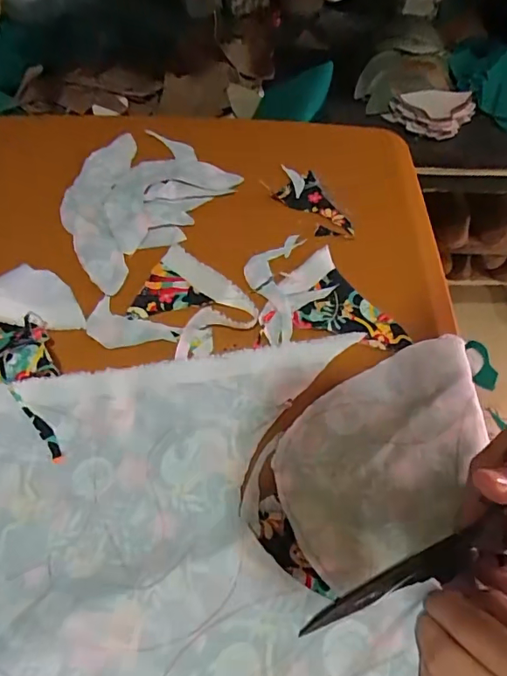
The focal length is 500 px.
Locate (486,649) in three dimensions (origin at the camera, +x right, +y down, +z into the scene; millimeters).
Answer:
(103, 138, 219)

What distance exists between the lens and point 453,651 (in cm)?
22.4

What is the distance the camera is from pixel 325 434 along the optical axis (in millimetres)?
333

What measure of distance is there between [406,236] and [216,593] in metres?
0.606

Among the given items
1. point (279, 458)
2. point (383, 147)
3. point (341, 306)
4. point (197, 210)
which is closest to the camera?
point (279, 458)

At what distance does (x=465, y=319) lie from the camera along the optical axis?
1221mm

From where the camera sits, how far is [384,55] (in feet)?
2.137

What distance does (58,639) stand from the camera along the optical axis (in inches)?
10.15

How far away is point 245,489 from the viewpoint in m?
0.314

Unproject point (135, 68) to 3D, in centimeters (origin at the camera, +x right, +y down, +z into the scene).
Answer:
(-16.6, -38.0, 70.1)

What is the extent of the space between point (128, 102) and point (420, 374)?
546 millimetres

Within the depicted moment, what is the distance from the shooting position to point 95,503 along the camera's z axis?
30.9 cm

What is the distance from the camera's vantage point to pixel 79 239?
421mm

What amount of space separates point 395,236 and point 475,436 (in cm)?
46.6

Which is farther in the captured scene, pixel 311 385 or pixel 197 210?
pixel 197 210

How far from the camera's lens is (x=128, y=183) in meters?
0.453

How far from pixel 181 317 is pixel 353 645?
0.239 meters

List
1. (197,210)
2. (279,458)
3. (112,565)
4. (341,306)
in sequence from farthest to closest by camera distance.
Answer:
(197,210), (341,306), (279,458), (112,565)

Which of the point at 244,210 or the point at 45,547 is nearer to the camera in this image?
the point at 45,547

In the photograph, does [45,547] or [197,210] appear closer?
[45,547]

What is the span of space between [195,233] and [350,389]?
0.190m

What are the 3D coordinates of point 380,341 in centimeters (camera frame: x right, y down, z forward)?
(9.4, 0.3, 36.9)

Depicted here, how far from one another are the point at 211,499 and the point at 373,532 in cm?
9.9
